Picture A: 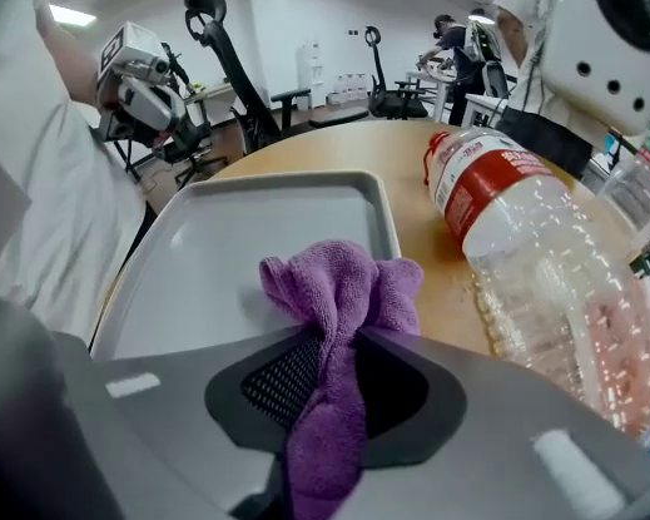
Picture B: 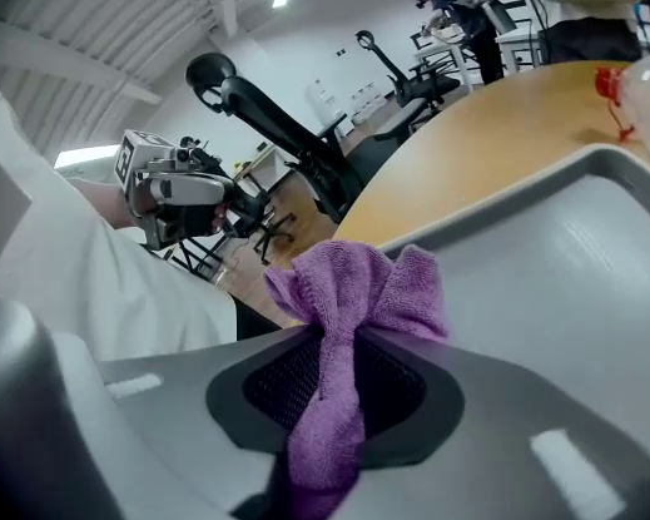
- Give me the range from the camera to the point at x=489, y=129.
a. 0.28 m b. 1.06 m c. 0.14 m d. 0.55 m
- c
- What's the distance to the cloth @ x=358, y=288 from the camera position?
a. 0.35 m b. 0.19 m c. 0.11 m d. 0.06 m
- c
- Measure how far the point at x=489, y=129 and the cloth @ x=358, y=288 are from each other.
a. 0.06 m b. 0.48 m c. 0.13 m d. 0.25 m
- d
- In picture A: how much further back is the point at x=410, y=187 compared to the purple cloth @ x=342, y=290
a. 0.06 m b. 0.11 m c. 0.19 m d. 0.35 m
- b
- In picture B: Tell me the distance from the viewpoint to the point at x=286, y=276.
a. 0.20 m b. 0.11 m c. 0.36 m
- b
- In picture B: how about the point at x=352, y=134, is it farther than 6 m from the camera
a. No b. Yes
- a
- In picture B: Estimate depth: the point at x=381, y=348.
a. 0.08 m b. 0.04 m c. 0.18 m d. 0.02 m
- a
